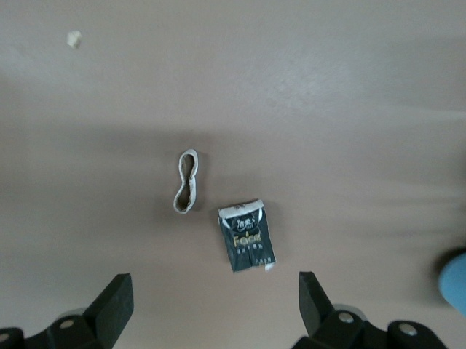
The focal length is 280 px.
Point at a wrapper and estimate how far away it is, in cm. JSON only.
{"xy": [247, 235], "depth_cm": 30.5}
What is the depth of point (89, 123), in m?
0.32
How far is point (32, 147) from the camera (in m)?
0.32
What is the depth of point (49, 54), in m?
0.30
